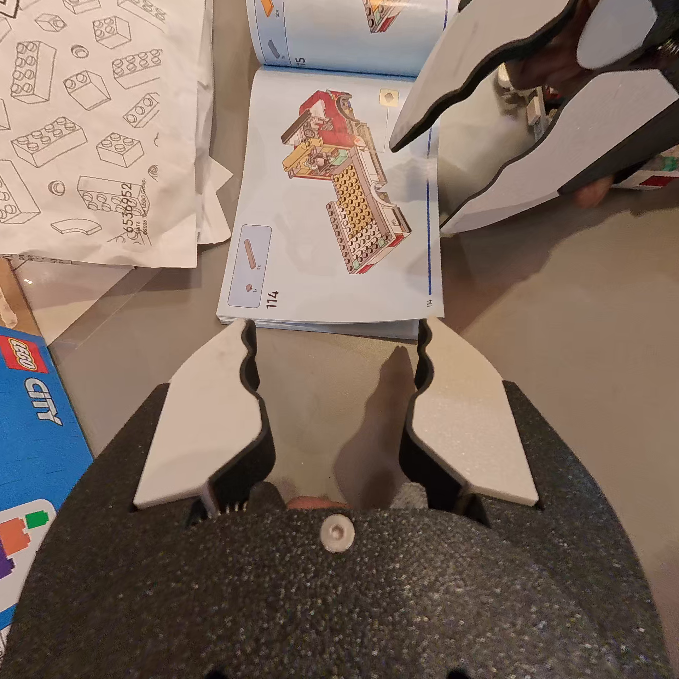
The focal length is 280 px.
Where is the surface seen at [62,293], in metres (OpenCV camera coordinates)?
(-0.164, -0.027, 0.169)

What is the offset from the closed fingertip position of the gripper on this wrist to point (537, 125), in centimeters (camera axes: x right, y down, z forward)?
(14.0, -14.1, 5.6)

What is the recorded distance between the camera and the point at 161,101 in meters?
0.152

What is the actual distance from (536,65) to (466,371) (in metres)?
0.174

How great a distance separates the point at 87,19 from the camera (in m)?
0.147

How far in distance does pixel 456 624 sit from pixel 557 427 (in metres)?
0.159

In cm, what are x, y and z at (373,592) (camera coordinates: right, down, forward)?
(0.5, 3.8, 4.3)

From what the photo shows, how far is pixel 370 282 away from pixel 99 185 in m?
0.149

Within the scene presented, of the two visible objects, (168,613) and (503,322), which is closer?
(168,613)

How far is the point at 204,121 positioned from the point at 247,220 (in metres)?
0.060

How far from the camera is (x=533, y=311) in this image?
17.4 cm

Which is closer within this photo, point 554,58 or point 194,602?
point 194,602

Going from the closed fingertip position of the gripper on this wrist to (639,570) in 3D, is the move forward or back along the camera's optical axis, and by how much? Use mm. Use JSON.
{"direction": "back", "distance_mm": 95}

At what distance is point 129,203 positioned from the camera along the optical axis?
0.147 meters

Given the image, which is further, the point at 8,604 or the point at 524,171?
the point at 524,171

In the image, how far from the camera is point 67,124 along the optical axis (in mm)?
140

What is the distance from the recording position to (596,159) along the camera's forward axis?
117 mm

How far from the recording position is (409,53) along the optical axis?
18.6 centimetres

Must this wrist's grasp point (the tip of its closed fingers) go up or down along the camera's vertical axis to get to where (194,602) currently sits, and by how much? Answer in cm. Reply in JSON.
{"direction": "down", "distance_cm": 4.9}

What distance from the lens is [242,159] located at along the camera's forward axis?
0.193 meters

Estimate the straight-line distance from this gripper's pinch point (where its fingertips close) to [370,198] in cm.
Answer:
9.4

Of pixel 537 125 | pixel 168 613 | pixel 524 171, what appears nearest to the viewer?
pixel 168 613

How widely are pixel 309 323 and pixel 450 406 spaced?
0.344 ft

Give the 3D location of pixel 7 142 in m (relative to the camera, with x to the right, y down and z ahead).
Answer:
(-0.157, -0.093, 0.134)

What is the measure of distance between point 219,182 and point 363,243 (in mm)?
105

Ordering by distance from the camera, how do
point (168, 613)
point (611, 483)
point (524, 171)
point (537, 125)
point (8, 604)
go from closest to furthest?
1. point (168, 613)
2. point (8, 604)
3. point (524, 171)
4. point (611, 483)
5. point (537, 125)

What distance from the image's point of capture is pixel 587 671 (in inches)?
1.44
